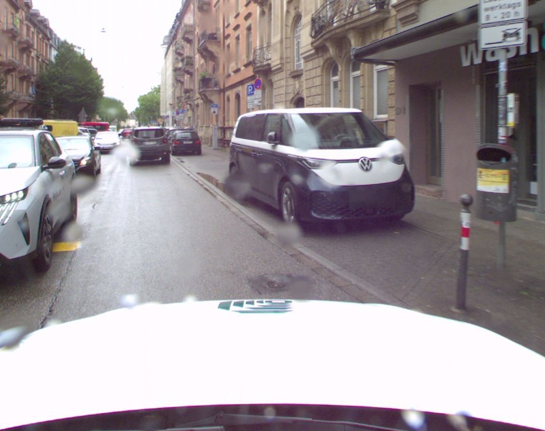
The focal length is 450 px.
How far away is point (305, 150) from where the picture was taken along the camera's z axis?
6668mm

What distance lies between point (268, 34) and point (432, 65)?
12.9 meters

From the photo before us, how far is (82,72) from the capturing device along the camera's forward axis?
58.5 meters

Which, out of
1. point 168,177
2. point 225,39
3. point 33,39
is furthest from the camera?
point 33,39

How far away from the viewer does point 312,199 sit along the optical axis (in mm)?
6556

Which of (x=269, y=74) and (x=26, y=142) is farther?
(x=269, y=74)

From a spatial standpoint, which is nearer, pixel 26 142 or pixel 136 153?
pixel 26 142

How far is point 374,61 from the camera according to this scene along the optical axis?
10172mm

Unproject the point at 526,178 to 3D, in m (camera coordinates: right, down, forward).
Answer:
(4.49, -0.69, 8.36)

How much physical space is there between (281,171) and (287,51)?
12.3 m

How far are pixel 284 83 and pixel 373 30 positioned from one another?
7382 mm

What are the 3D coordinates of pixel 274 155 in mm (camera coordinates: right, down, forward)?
(23, -987, 7488)

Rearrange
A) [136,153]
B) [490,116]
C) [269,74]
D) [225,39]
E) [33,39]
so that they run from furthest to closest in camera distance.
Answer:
[33,39], [225,39], [269,74], [136,153], [490,116]

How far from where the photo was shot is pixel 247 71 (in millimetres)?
24349

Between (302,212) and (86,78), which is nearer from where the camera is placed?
(302,212)

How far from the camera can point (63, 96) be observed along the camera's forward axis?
187ft

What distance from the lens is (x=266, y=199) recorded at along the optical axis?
8.09m

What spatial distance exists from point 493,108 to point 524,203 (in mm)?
1707

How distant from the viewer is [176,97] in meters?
66.9

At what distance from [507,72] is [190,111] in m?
43.7

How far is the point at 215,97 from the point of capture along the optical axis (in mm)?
31547

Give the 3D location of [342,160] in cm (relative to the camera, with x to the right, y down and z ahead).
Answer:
(100, -79, 658)

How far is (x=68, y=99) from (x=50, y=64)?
659cm
